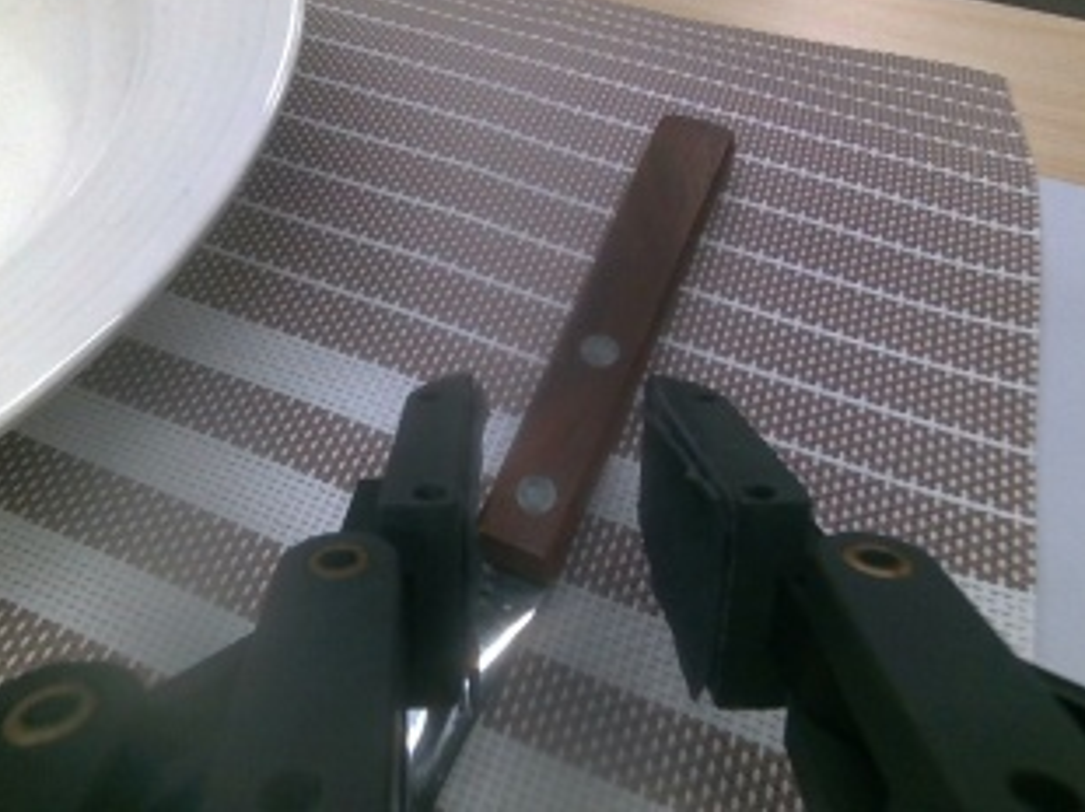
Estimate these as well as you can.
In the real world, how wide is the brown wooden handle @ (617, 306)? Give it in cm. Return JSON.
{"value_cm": 1.2}
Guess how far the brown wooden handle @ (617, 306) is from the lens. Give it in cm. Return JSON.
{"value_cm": 11.2}
